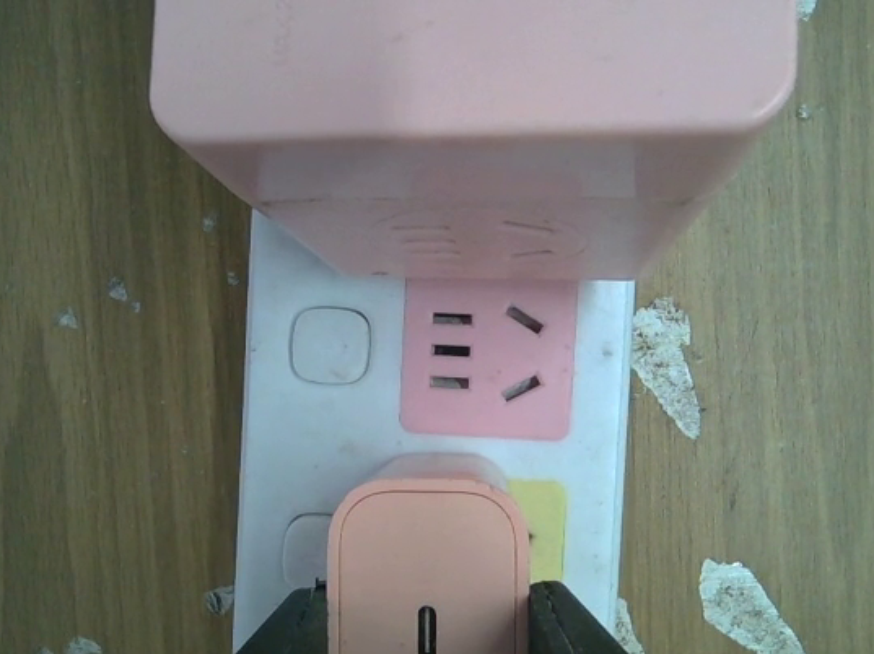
Q: With a gradient filter shading the upper part of the frame, which of the plug or the socket receives heavier shading?
A: the socket
Q: If you nudge a selection box from the socket to the slot port on this image using arrow keys, do you press right or left?
A: right
Q: Would `dist(the slot port) > dist(the socket)` evaluate to true, with dist measured from the camera?
A: no
Q: Would the socket get closer to the centre if the camera's view shifted left?
A: yes
Q: If the camera may only move in a straight line, which of the socket or the plug is the shorter trip to bump?
A: the plug
